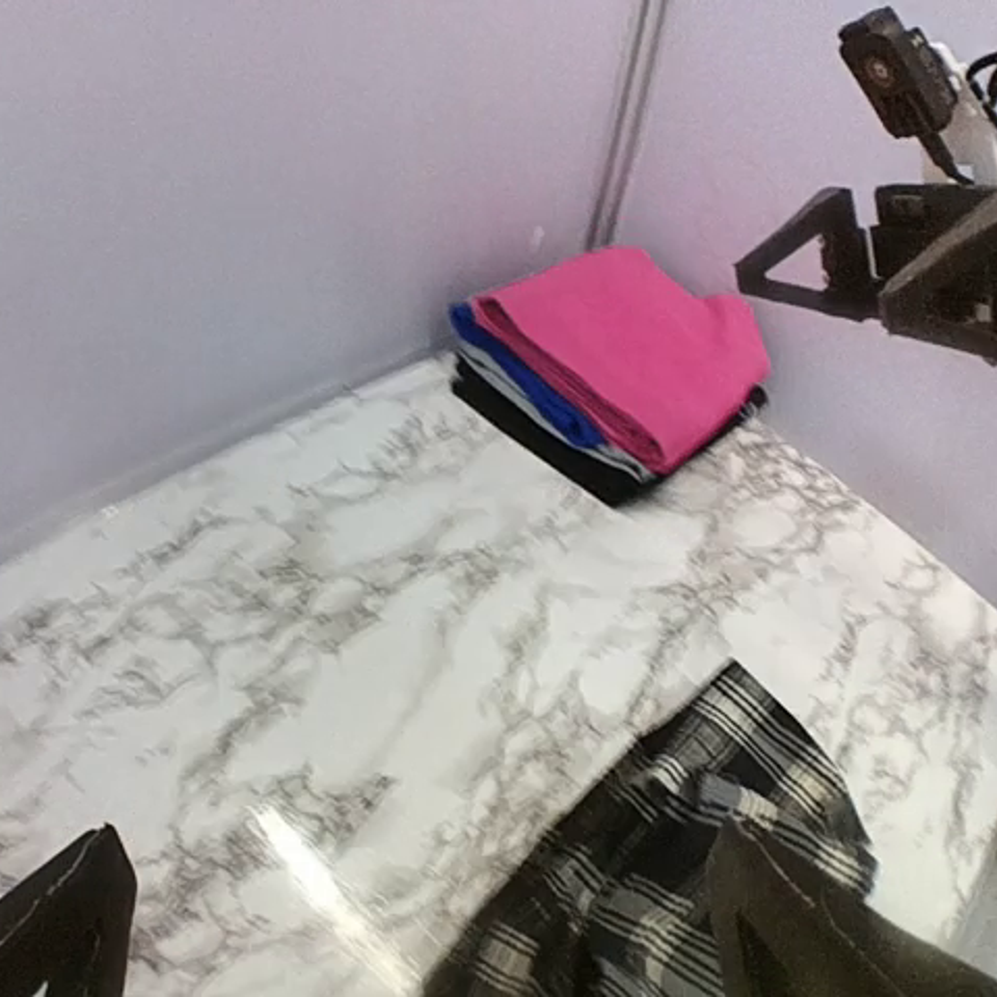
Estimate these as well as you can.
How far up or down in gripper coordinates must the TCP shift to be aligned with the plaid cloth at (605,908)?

down 22.7 cm

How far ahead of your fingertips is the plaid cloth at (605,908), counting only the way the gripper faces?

about 13.7 cm

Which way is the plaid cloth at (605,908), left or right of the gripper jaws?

right

